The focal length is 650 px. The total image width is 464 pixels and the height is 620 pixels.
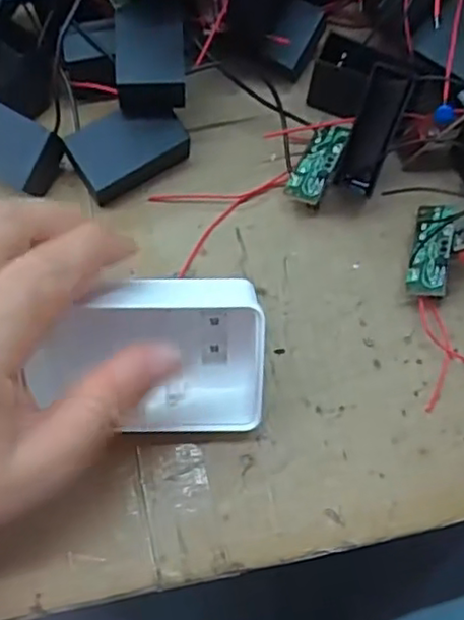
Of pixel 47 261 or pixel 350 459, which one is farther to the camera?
pixel 350 459

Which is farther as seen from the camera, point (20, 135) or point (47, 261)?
point (20, 135)

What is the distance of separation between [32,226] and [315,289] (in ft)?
0.418

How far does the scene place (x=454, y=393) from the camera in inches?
10.48

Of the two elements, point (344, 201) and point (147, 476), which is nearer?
point (147, 476)

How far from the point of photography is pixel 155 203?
0.979ft

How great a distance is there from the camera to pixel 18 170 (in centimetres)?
28.1

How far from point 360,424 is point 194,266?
9.8 cm

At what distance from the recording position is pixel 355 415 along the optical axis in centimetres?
26.2

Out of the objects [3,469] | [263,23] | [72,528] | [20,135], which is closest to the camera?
[3,469]

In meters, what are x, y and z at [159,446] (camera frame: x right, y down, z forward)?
(-0.029, 0.055, 0.254)

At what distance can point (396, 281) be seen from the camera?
285 mm

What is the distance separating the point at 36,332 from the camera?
18.6 centimetres

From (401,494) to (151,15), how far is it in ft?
0.720

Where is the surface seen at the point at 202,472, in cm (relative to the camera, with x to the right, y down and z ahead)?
(-1.2, 6.4, 25.1)

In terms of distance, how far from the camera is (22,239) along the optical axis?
20.1 centimetres

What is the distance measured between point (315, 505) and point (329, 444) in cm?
2.5

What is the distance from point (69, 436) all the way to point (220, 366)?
3.13 inches

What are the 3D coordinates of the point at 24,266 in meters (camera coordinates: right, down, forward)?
(-0.061, -0.012, 0.190)

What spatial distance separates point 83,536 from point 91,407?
74 millimetres

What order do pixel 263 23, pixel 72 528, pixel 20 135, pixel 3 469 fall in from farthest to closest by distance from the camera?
1. pixel 263 23
2. pixel 20 135
3. pixel 72 528
4. pixel 3 469

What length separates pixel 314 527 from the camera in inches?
9.62

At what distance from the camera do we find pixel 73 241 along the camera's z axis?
200 mm
